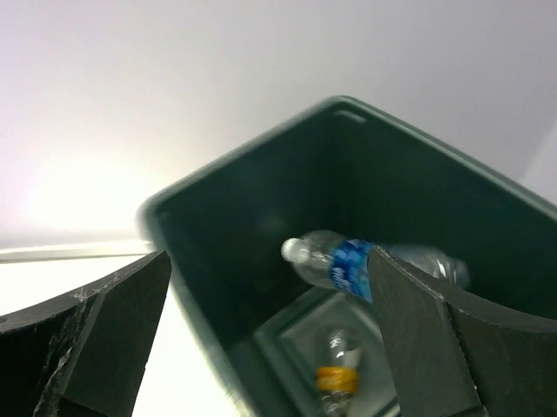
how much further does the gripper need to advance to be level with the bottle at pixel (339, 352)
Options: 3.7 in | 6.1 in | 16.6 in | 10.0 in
3.7 in
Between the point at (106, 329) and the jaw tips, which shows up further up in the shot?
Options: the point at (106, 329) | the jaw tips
the jaw tips
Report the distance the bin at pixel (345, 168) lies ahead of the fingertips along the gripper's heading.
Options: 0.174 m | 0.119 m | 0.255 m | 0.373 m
0.255 m
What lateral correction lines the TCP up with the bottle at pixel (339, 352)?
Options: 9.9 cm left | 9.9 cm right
9.9 cm right
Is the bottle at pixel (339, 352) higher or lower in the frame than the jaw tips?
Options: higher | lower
lower
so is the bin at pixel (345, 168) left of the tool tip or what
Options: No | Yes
No
